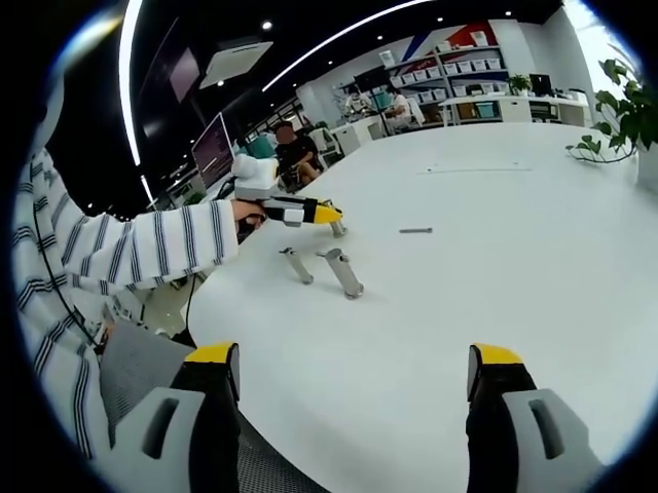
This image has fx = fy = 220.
### If I'm looking through this camera, how far away is the spot at pixel 470,176? Reply in plain English.
About 15.1 in.

### If you stretched a string from the spot at pixel 470,176 straight to the spot at pixel 255,288, how long would it be? Reply in plain English.
It's about 19.2 in.

### Find the distance between the spot at pixel 341,88 and the camera. Reply in plain English.
Roughly 179.7 in.

### Which one's further back, the spot at pixel 462,357 or the spot at pixel 255,288? Reply in plain English.
It would be the spot at pixel 255,288.

### Could you estimate how far the spot at pixel 443,159 is from the camera? Reply in plain English.
Depth: 19.9 in.

### Along the camera's optical axis, how much farther is the spot at pixel 497,127 than the spot at pixel 192,331? Reply in plain English.
10.2 in.

